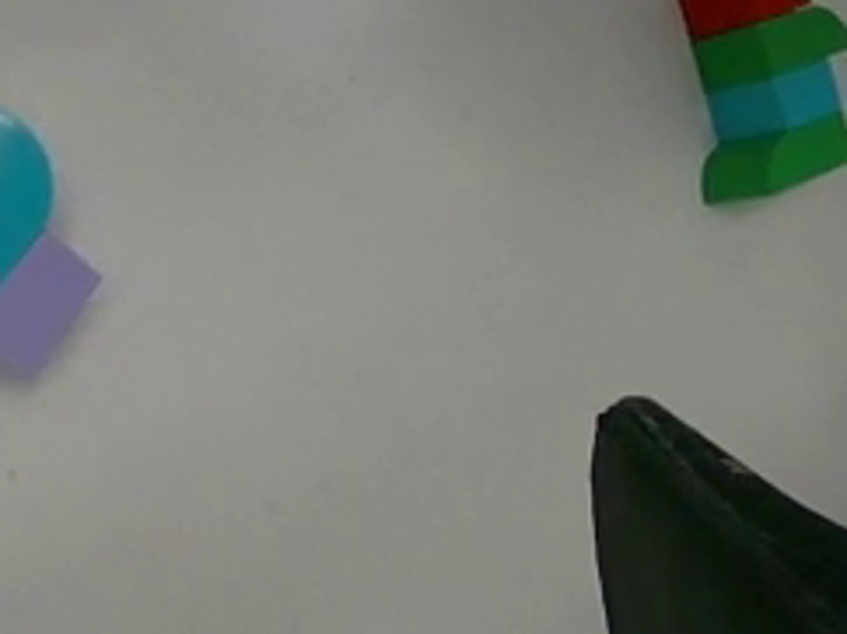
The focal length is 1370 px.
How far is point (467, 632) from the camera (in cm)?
41.5
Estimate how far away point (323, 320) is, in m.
0.398
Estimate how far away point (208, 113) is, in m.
0.384
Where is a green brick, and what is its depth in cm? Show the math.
Location: (799, 36)
Endpoints: (697, 70), (844, 24)
Span in the image = sqrt((844 - 697)^2 + (70 - 24)^2) = 154 px
True span: about 5.2 cm
Depth = focal length * true span / span in the image = 1370 * 5.2 / 154 = 46.3 cm
